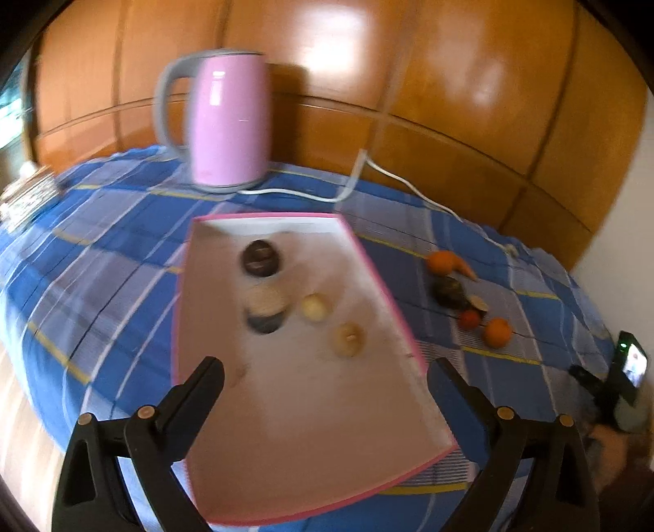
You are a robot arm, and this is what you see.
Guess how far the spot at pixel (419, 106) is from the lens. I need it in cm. 37.6 cm
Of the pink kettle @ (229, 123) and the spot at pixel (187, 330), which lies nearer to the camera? The spot at pixel (187, 330)
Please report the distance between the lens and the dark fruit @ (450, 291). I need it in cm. 28.1 cm
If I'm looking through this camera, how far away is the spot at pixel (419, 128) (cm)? 41.1 cm
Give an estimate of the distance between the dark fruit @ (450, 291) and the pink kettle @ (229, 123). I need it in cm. 38.1 cm
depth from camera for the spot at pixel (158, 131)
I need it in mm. 262 mm
